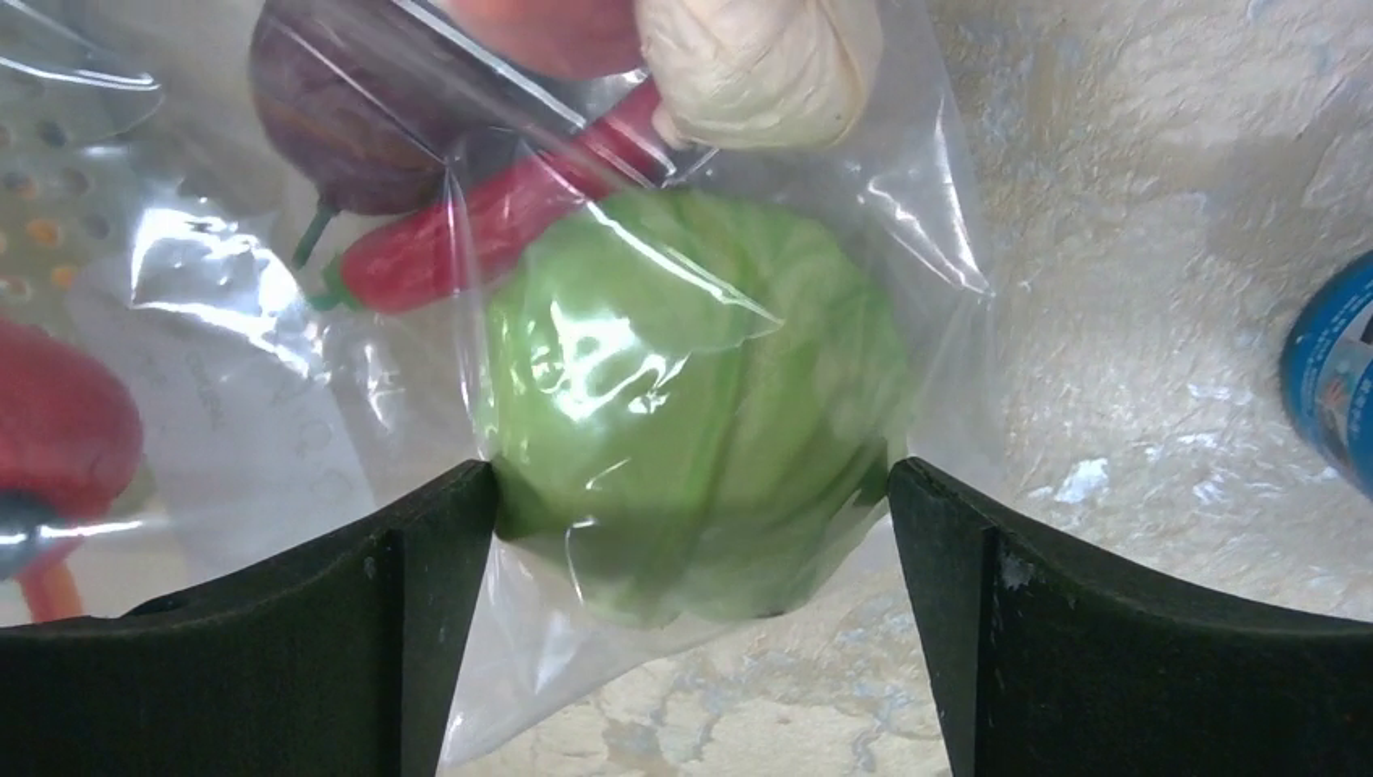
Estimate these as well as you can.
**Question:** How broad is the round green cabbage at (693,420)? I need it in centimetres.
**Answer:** about 9.0 cm

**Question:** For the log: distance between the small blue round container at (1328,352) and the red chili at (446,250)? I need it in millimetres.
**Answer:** about 212 mm

